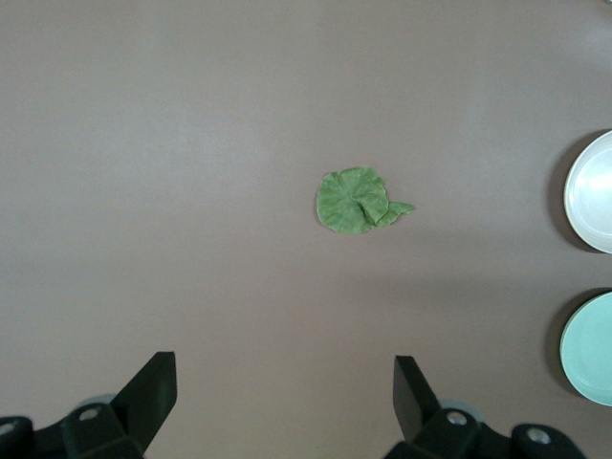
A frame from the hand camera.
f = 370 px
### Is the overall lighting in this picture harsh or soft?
Fairly soft

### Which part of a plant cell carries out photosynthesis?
The chloroplast

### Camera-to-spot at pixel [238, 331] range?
62.9 centimetres.

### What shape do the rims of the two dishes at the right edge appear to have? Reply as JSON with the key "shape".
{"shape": "round"}

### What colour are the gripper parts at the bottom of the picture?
The gripper parts are mostly black.

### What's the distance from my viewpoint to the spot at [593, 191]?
57.9 centimetres.

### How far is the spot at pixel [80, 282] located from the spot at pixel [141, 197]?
18.2 centimetres.

